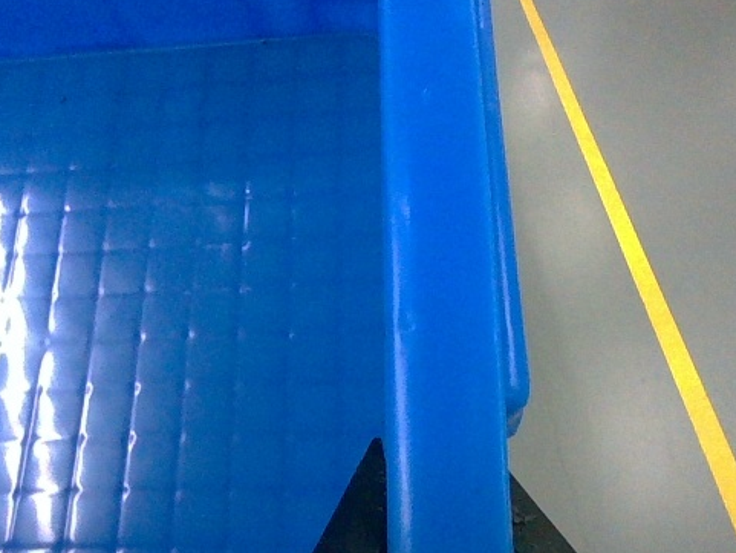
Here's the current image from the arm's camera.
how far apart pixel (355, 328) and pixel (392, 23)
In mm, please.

165 mm

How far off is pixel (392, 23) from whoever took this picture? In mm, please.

100 mm

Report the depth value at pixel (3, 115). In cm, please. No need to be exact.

30 cm

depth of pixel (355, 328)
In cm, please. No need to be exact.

25 cm

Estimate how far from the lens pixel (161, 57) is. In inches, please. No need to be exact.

12 in

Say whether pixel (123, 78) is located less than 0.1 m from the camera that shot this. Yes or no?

No

